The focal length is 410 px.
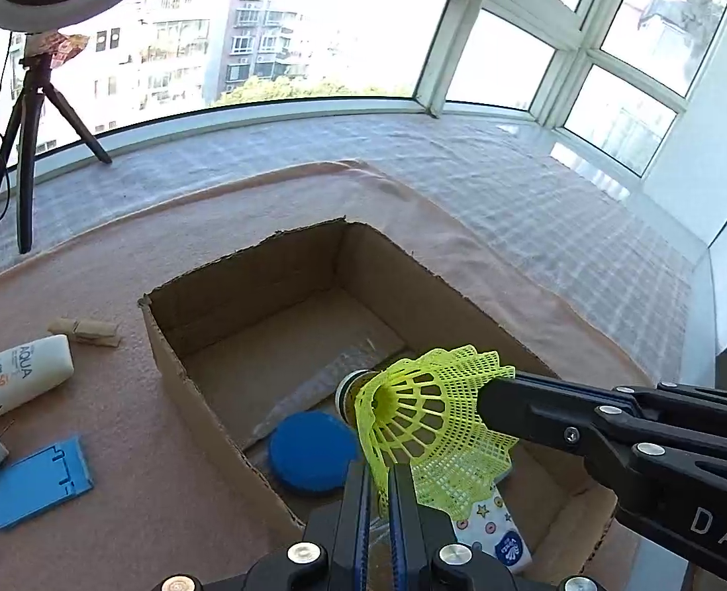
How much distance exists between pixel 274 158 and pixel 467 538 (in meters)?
0.498

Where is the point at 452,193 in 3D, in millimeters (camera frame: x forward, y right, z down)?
(564, 125, -149)

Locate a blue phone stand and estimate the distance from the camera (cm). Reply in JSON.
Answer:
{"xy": [38, 483], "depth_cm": 16.0}

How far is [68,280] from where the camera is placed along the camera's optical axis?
283 millimetres

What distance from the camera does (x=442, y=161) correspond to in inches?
25.95

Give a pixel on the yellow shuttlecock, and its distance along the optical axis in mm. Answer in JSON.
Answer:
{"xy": [429, 426], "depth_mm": 130}

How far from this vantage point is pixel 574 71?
3.969 feet

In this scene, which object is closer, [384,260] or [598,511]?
[598,511]

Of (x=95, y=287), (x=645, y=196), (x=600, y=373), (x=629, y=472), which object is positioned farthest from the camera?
(x=645, y=196)

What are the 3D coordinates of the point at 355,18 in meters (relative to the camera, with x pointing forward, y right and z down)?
(0.648, -0.019, -0.533)

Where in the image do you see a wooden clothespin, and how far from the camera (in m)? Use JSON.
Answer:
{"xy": [85, 332], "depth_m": 0.238}

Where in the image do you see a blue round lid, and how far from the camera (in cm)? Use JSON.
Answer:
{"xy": [309, 454], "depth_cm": 20.8}

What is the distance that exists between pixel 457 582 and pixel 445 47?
974 millimetres

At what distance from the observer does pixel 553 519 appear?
0.705ft

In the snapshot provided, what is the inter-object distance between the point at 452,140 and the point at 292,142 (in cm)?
36.5

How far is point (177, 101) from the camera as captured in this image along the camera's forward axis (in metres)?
0.529

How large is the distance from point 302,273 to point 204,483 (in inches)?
6.43

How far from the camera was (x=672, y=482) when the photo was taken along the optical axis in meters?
0.061

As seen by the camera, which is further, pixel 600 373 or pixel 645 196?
pixel 645 196

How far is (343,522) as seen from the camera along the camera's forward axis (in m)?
0.083

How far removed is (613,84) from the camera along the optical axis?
117.0cm

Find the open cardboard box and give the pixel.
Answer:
(192,370)
